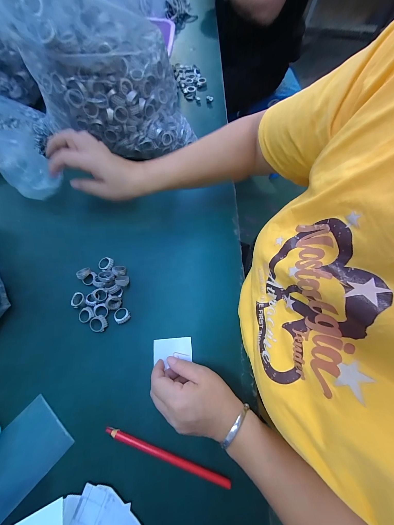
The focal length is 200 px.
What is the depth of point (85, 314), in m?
0.32
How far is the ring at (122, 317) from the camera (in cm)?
32.1
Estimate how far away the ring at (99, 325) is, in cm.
31.5
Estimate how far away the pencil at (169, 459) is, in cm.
25.4
